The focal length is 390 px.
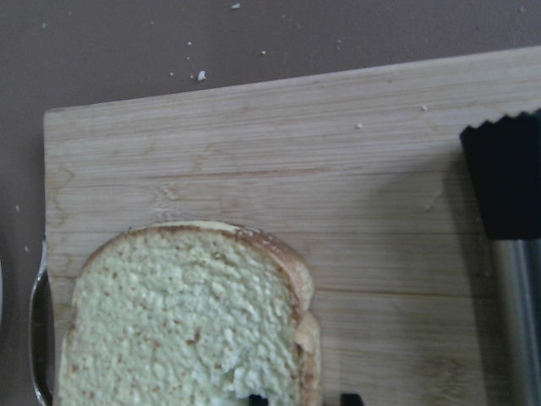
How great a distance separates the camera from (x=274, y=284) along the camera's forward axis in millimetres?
141

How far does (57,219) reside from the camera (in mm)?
198

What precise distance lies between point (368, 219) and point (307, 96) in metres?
0.055

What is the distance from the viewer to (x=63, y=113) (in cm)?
19.9

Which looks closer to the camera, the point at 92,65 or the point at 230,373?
the point at 230,373

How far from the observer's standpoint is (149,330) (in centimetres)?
15.3

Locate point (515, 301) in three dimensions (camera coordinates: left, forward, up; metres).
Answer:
(-0.071, 0.114, -0.029)

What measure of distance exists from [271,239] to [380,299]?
0.156ft

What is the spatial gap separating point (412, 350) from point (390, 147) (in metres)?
0.076

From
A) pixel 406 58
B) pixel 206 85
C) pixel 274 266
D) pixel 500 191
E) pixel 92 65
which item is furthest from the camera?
pixel 92 65

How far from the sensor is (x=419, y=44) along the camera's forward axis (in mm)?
160

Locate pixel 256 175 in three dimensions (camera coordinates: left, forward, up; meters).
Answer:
(0.006, 0.166, 0.011)

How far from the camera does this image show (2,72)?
0.767 feet

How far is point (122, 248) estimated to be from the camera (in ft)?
0.526

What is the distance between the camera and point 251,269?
0.469ft

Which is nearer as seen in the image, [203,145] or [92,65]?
[203,145]

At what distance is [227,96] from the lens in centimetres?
17.1

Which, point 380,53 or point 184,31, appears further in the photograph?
point 184,31

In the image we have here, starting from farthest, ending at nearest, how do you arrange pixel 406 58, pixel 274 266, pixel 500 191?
pixel 406 58 → pixel 274 266 → pixel 500 191

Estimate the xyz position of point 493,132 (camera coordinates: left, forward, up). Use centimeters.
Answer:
(-6.6, 11.7, 2.1)

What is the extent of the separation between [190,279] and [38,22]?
0.609 ft
